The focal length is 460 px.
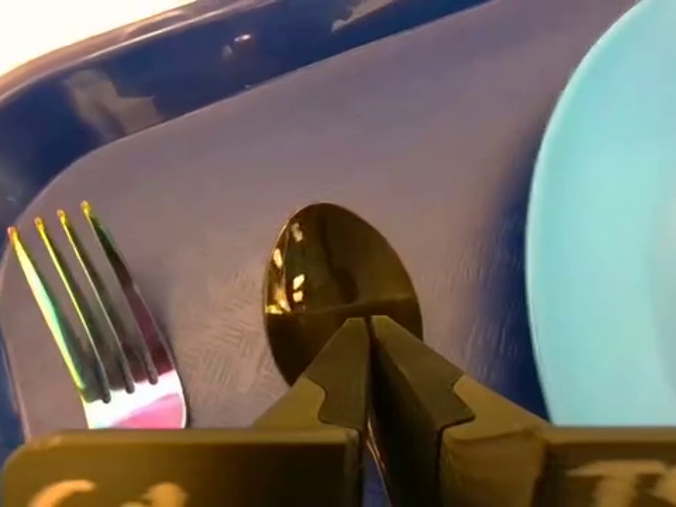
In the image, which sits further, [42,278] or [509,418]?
[42,278]

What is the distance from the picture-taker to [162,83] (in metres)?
0.14

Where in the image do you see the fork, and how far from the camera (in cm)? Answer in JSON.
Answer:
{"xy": [95, 304], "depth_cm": 12.4}

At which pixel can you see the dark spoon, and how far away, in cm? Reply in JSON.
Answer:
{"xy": [334, 282], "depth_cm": 11.6}

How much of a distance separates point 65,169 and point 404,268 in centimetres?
11.3

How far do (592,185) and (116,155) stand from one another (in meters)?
0.14

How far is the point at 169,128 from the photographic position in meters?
0.15

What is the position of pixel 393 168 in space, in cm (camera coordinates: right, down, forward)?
(1.8, -2.7, 14.8)

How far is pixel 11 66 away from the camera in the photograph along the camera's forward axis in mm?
161

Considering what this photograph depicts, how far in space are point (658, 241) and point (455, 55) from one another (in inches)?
3.51

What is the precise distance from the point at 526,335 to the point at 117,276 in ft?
0.38

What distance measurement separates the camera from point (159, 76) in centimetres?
14.2

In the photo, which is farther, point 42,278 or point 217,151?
point 217,151

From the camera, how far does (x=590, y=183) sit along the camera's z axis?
4.85 inches

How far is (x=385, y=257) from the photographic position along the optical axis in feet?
0.40

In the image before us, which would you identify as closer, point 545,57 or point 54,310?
point 54,310

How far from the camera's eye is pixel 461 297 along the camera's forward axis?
0.439 feet

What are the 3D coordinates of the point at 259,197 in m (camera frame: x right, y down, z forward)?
(-0.025, -0.017, 0.143)

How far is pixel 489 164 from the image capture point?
0.491 feet
